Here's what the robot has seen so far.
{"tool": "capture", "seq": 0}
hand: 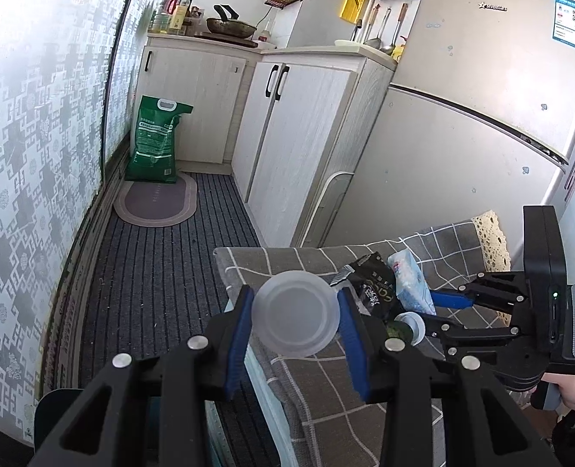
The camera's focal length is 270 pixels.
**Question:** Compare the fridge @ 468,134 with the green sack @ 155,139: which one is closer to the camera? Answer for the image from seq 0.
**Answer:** The fridge.

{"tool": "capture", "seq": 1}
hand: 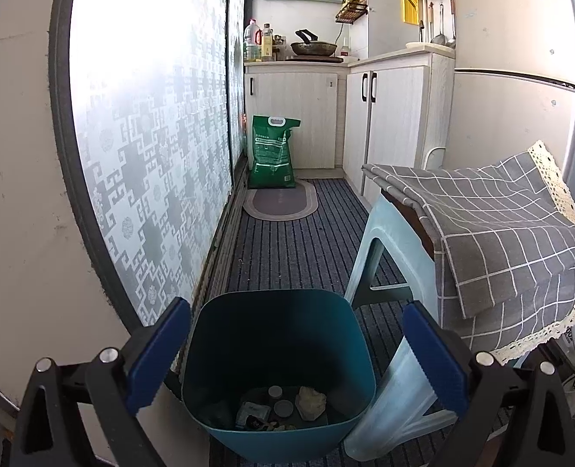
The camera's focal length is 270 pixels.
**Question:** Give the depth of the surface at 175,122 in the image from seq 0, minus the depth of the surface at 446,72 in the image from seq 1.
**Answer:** 591 millimetres.

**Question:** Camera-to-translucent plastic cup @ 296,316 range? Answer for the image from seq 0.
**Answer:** 115 millimetres.

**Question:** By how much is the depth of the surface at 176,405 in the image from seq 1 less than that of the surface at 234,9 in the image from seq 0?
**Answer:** 915 millimetres.

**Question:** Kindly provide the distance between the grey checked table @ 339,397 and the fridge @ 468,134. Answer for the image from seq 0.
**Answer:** 404 millimetres.

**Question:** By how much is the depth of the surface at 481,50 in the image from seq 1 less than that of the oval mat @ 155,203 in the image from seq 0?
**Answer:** 659 millimetres.

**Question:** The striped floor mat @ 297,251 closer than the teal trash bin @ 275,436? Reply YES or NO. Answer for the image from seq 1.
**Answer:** NO.

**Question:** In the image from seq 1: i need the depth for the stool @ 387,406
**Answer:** 292 millimetres.

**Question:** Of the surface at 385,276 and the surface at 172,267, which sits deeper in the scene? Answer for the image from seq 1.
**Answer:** The surface at 385,276.

